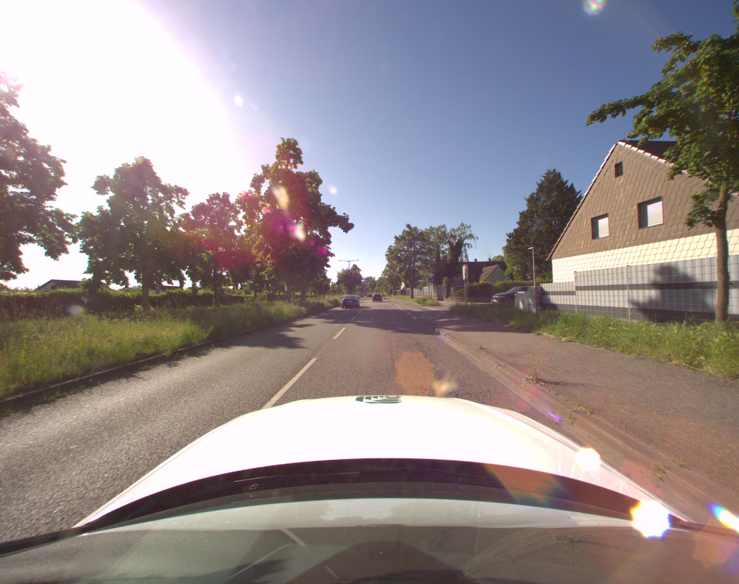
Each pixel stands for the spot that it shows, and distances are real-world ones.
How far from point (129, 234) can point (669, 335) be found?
33.7m

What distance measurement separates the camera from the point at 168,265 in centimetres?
2718

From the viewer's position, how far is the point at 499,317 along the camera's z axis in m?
11.0

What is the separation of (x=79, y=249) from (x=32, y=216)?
9.16 m

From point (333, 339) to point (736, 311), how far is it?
34.8 feet

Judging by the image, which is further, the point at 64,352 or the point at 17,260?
the point at 17,260

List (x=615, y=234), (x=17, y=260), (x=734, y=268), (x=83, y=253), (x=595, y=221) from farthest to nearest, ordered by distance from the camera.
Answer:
1. (x=83, y=253)
2. (x=17, y=260)
3. (x=595, y=221)
4. (x=615, y=234)
5. (x=734, y=268)

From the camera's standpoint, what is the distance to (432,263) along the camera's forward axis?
43224 millimetres

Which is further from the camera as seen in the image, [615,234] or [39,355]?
[615,234]

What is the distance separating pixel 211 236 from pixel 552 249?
37504 mm

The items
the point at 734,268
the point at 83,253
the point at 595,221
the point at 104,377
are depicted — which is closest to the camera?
the point at 104,377

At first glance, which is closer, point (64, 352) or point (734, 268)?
point (64, 352)

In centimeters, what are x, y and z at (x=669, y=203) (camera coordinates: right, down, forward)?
(1161, -337, 1088)

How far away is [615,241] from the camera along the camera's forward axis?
43.2ft

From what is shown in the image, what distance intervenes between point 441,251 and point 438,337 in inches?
1820

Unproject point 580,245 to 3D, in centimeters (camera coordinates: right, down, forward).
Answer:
(1121, -243, 1504)

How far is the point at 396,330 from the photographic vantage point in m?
11.4

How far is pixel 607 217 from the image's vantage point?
1368 cm

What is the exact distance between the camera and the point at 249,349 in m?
8.41

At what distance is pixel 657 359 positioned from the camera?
4801 mm

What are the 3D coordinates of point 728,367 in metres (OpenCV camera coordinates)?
(4.83, 1.04, 3.77)

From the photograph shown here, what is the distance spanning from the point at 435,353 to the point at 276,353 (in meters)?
4.31

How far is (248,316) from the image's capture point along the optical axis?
1277 cm
